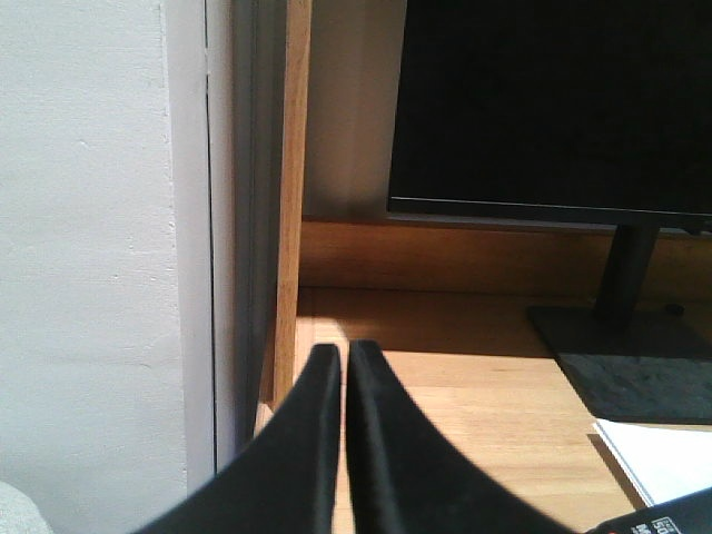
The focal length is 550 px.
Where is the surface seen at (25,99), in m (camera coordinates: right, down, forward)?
(-0.184, -0.085, 0.321)

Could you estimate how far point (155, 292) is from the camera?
38.0cm

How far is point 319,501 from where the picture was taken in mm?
66

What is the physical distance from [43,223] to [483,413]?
1.169ft

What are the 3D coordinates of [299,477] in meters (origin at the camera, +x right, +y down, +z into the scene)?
(-0.005, 0.029, 0.069)

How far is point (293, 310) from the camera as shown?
40.0cm

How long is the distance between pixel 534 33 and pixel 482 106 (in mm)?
59

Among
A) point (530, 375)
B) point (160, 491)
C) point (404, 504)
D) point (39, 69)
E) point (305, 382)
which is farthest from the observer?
point (530, 375)

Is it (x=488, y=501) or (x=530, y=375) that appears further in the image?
(x=530, y=375)

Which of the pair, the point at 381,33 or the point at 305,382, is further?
the point at 381,33

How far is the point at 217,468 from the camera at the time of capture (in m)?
0.482

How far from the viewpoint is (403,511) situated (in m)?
0.061

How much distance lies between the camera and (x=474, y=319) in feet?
1.966

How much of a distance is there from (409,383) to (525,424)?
0.099 metres

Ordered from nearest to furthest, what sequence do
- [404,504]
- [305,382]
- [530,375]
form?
1. [404,504]
2. [305,382]
3. [530,375]

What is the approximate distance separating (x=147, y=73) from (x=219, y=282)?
0.595 feet

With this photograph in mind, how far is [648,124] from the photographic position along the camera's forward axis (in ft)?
1.366

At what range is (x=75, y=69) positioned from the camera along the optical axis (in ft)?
1.044

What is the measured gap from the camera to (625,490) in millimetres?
387

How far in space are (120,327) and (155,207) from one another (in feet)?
0.311

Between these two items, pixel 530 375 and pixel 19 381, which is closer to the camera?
pixel 19 381

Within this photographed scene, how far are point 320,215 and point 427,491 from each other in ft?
1.938

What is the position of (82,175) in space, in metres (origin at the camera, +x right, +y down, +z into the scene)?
(-0.160, -0.044, 0.343)
